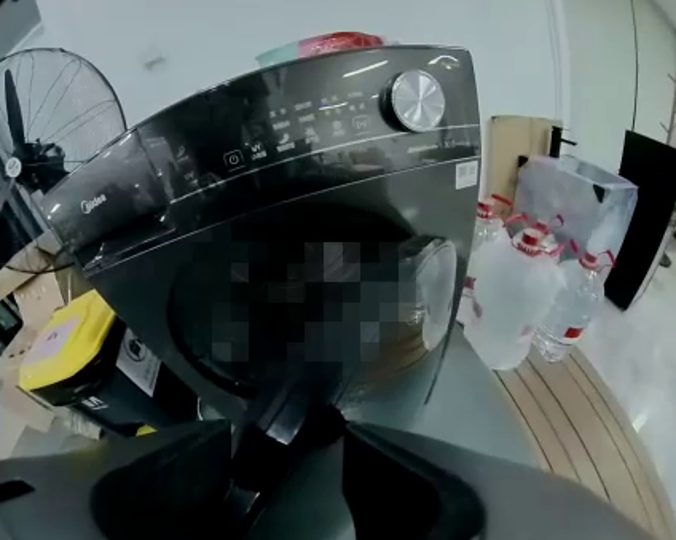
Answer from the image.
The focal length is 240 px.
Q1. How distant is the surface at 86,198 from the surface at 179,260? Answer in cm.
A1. 14.3 centimetres.

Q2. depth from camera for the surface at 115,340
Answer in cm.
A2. 45.1 centimetres.

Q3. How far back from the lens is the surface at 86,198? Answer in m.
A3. 0.191 metres.

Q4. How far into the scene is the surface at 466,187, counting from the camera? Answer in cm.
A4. 30.7 centimetres.

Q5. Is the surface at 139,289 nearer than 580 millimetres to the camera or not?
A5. Yes.

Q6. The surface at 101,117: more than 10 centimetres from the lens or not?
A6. Yes.

